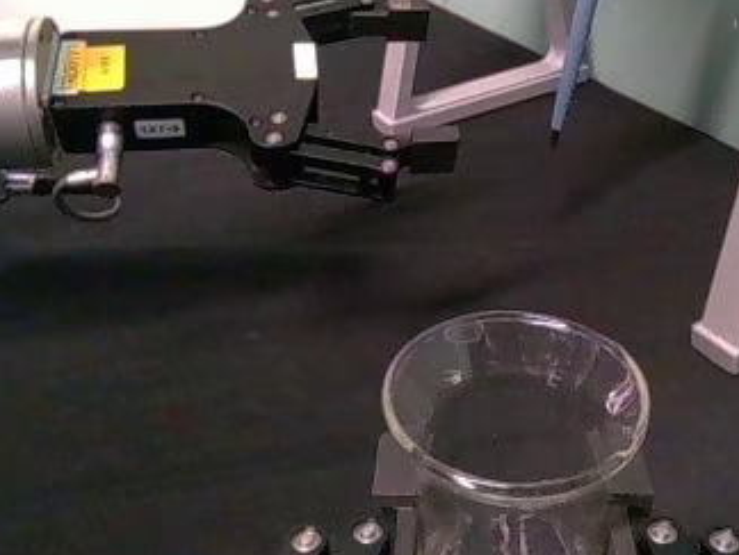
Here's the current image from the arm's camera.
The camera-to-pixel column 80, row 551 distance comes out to 32.8 cm.
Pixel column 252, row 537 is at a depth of 32.4 cm.
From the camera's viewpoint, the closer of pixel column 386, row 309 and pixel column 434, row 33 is pixel column 386, row 309.
